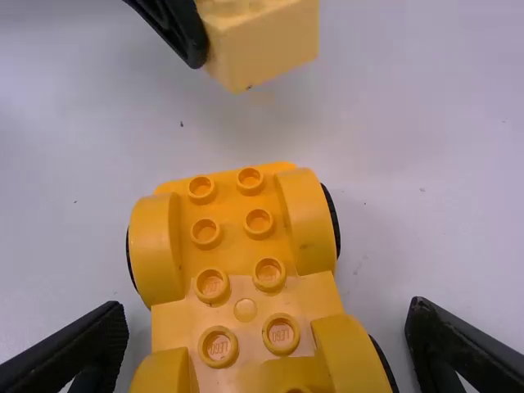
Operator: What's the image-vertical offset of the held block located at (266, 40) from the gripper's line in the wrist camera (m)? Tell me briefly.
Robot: Estimate: 0.074 meters up.
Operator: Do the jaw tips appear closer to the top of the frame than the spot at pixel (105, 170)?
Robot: No.
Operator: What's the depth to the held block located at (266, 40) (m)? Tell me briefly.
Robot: It's about 0.092 meters away.
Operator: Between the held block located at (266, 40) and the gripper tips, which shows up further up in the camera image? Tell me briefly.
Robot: The held block located at (266, 40) is further up in the camera image.
